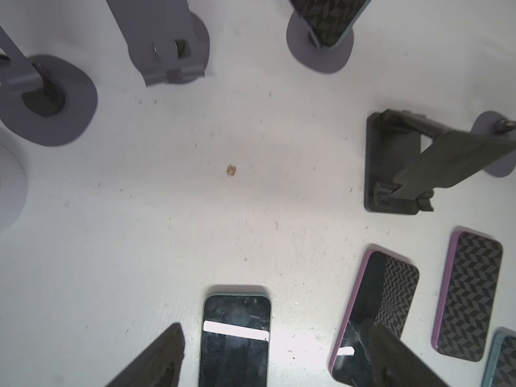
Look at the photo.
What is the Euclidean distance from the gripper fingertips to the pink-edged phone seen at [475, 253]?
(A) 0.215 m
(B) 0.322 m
(B) 0.322 m
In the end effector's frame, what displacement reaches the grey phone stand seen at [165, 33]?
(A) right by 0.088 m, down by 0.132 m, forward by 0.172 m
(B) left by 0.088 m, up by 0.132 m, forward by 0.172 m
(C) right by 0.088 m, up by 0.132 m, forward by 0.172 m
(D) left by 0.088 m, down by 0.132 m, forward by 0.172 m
(B) left by 0.088 m, up by 0.132 m, forward by 0.172 m
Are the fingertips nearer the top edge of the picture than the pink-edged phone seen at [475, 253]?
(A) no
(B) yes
(A) no
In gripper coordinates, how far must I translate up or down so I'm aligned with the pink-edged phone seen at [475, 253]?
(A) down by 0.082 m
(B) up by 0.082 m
(A) down by 0.082 m
